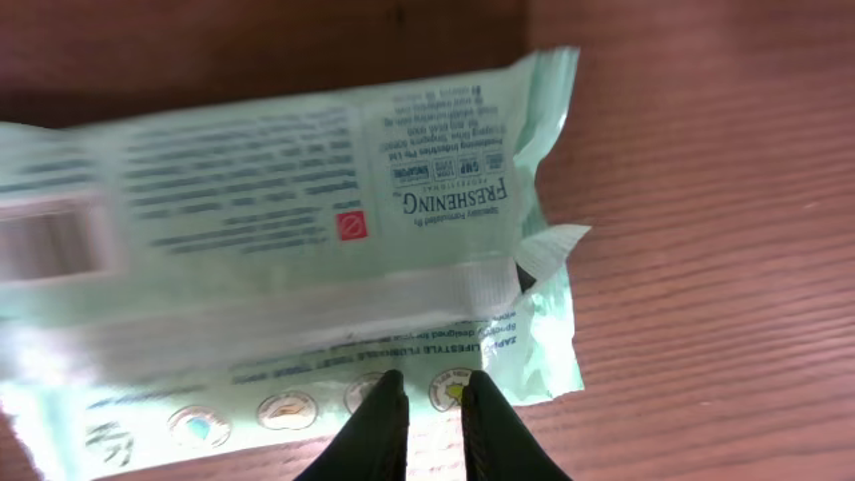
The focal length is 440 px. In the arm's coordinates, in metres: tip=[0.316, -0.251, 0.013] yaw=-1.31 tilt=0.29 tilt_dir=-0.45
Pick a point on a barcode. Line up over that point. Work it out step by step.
Barcode: pixel (48, 249)
Going straight down, the gripper lands at: (422, 384)
Offset right in the picture: about -0.073 m
Offset up in the picture: about 0.034 m
Picture right, in the arm's axes = (cos(yaw), sin(yaw)) = (cos(-1.31), sin(-1.31)) = (0.258, -0.966)
Picture up, in the arm's axes = (-sin(yaw), cos(yaw)) = (0.966, 0.258)
Move = offset right * picture right + offset up * picture up = -0.073 * (0.258, -0.966) + 0.034 * (0.966, 0.258) = (0.014, 0.079) m
New position = tip + move = (0.316, -0.251) + (0.014, 0.079) = (0.330, -0.172) m
Length of the move = sqrt(0.014^2 + 0.079^2) = 0.080 m
Already lined up (within 0.02 m)? 0.080 >= 0.02, so no
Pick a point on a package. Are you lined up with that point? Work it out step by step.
Package: pixel (238, 235)
Going straight down, the gripper lands at: (422, 384)
Offset right in the picture: about -0.037 m
Offset up in the picture: about 0.036 m
Picture right, in the arm's axes = (cos(yaw), sin(yaw)) = (cos(-1.31), sin(-1.31)) = (0.258, -0.966)
Picture up, in the arm's axes = (-sin(yaw), cos(yaw)) = (0.966, 0.258)
Move = offset right * picture right + offset up * picture up = -0.037 * (0.258, -0.966) + 0.036 * (0.966, 0.258) = (0.025, 0.045) m
New position = tip + move = (0.316, -0.251) + (0.025, 0.045) = (0.341, -0.206) m
Length of the move = sqrt(0.025^2 + 0.045^2) = 0.051 m
Lined up (within 0.02 m)? 0.051 >= 0.02, so no
